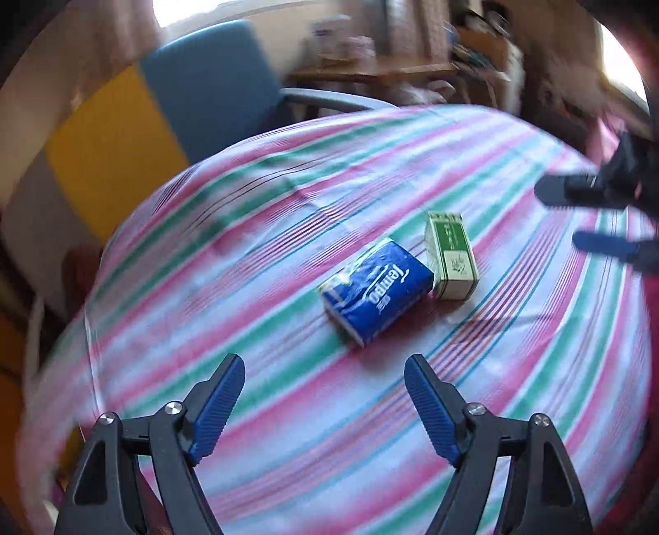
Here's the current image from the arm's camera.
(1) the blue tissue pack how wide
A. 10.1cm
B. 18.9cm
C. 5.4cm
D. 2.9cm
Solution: C
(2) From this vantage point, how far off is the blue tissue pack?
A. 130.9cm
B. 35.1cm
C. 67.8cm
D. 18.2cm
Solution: D
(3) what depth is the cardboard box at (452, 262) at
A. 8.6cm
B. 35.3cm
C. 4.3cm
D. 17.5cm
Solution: D
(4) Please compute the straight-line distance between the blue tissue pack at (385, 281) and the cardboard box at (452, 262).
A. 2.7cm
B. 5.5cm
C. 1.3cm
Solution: B
